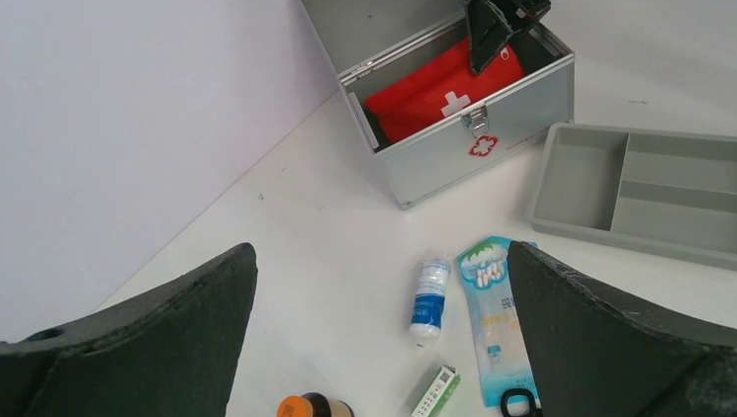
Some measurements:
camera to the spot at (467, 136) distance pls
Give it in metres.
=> 0.495m
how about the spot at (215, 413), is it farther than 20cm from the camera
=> no
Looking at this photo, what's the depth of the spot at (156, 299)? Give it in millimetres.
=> 97mm
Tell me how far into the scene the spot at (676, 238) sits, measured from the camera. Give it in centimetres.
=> 42.0cm
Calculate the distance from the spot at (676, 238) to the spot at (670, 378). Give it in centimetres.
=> 44.8cm
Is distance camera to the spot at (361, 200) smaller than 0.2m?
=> no
